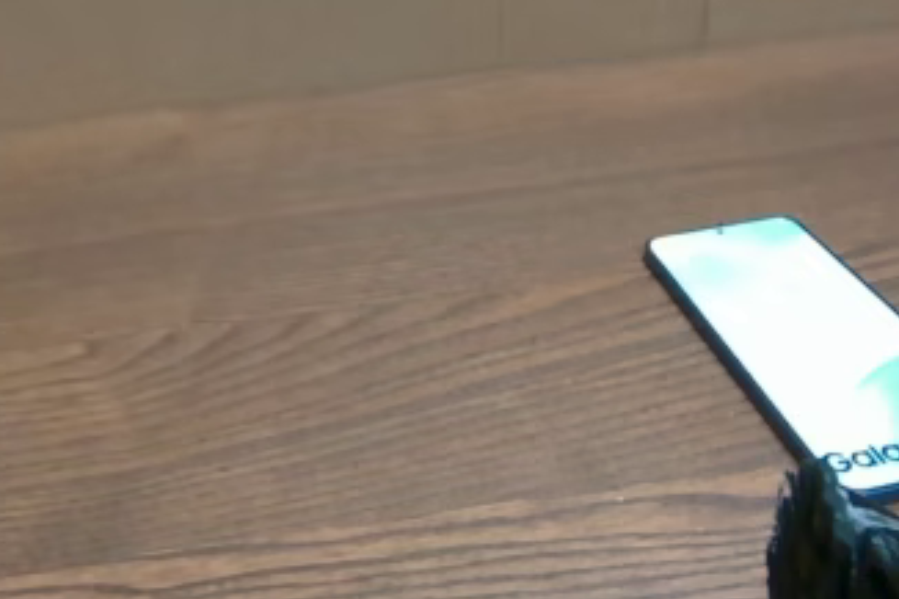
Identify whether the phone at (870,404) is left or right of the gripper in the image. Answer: right
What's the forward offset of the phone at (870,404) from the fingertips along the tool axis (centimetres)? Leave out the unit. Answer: 18.4
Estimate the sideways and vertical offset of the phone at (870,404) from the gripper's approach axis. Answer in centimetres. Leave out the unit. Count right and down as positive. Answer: (18.2, 13.3)
